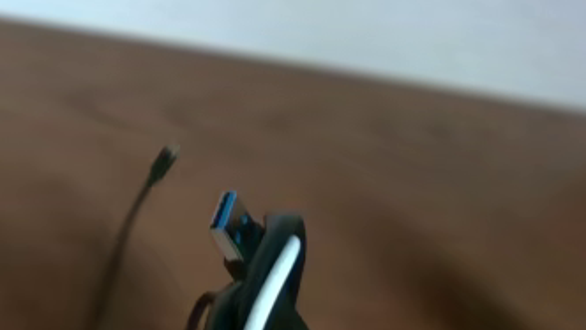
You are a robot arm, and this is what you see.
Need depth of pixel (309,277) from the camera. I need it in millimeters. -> Approximately 487 mm.
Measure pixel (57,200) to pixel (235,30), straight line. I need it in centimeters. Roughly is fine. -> Approximately 29 cm.
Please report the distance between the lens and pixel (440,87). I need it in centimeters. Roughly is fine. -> Approximately 79 cm.
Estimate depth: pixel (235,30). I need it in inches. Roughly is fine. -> Approximately 25 in.
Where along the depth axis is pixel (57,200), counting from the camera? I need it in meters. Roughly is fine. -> Approximately 0.42 m.
